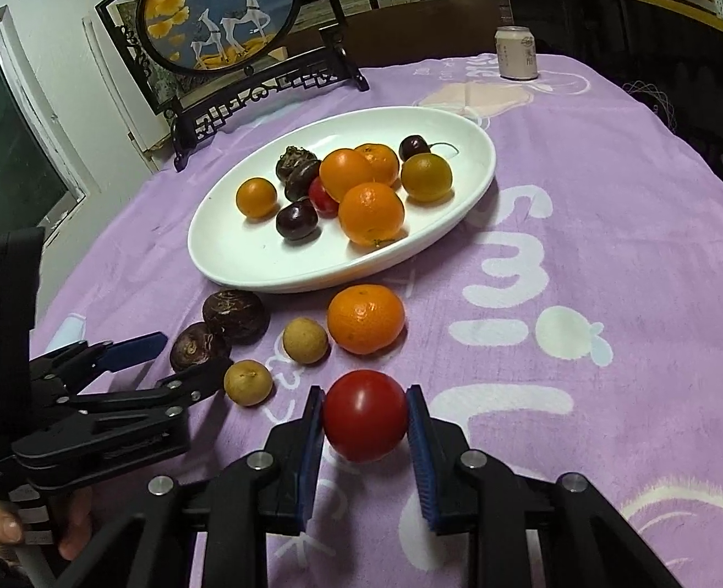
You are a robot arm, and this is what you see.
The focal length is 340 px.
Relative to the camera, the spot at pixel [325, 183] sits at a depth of 22.4 centimeters.
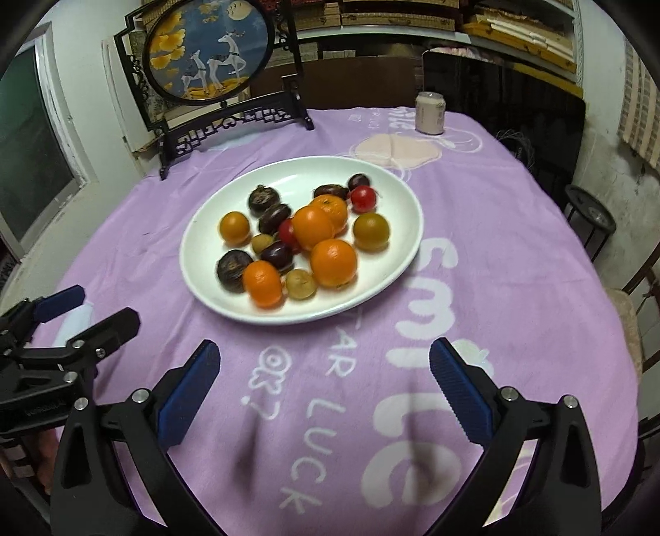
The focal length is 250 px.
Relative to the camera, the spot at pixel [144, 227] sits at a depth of 34.5 centimeters.
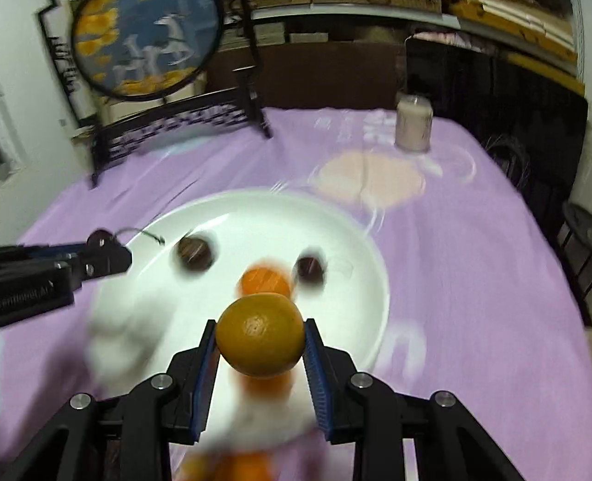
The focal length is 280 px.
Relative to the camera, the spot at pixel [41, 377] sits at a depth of 16.9 centimeters.
